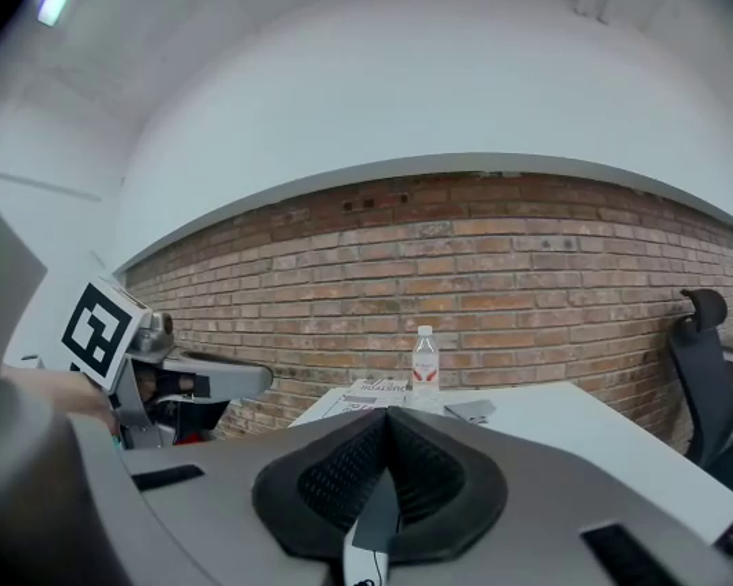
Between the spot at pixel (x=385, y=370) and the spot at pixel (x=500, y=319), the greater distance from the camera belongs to the spot at pixel (x=385, y=370).
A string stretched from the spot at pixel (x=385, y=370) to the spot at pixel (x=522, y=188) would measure 76 centimetres.
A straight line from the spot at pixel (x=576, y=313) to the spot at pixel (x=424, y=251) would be 55 centimetres long.
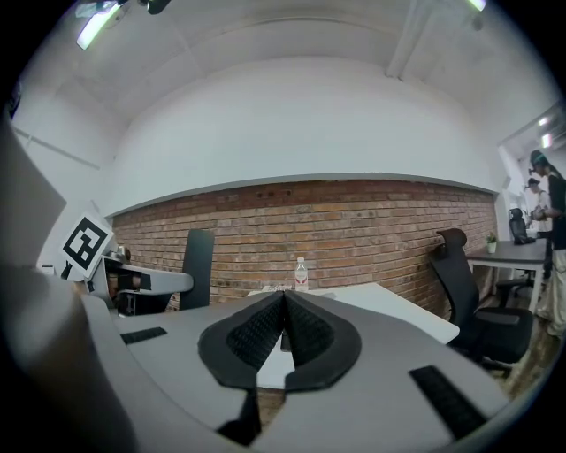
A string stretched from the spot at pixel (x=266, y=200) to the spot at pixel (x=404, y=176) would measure 96 centimetres.
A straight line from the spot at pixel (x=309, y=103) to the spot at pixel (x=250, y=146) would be 56 centimetres long.
